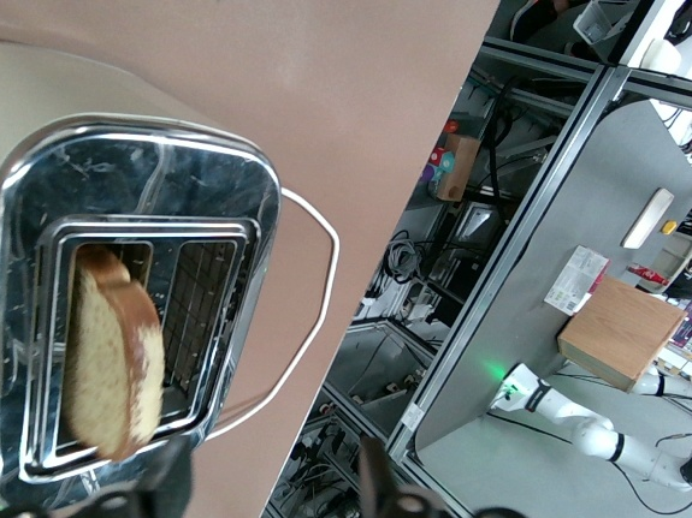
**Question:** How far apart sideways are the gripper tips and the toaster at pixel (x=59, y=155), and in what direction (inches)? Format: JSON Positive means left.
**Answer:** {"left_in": 4}

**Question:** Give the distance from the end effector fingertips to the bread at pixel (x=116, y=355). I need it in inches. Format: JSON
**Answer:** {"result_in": 4}

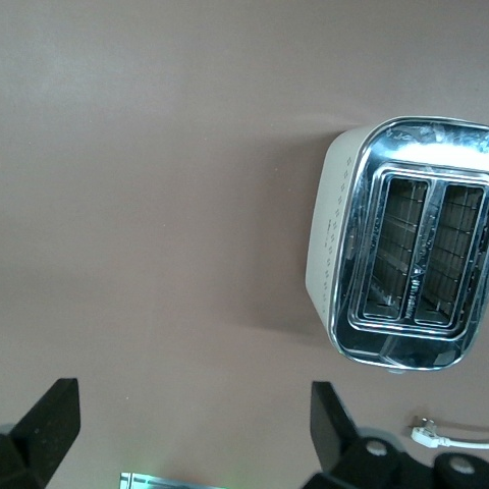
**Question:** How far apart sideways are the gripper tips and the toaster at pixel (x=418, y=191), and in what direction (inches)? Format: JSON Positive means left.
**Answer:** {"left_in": -8}

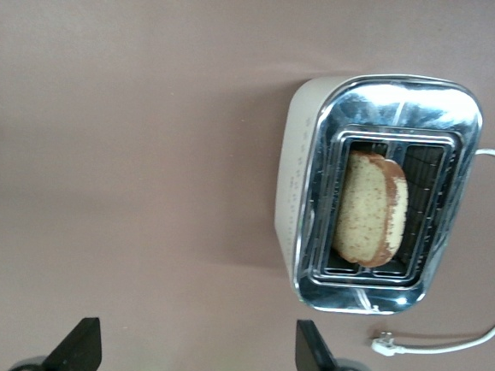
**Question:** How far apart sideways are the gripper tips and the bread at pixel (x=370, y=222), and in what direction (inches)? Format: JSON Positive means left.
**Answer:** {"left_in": -6}

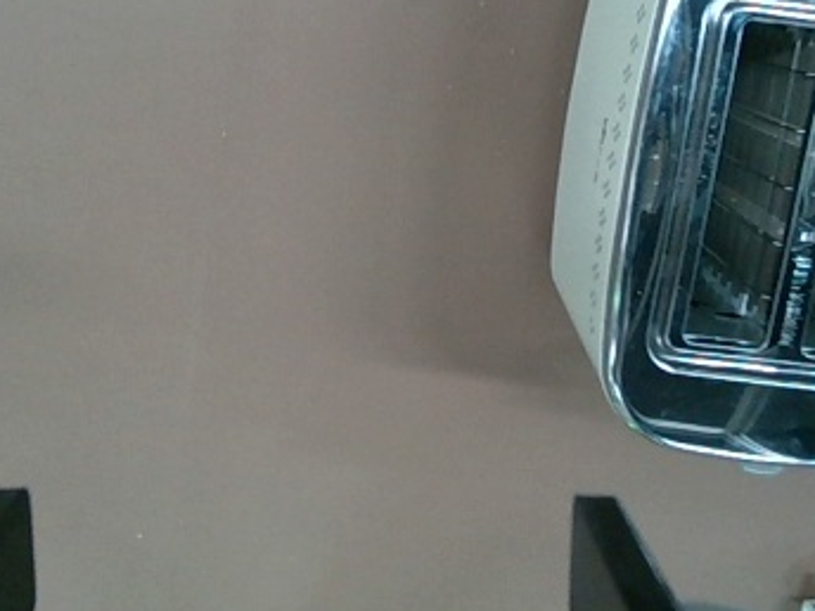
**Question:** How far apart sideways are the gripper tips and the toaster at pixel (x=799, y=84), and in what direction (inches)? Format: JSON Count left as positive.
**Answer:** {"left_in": -8}

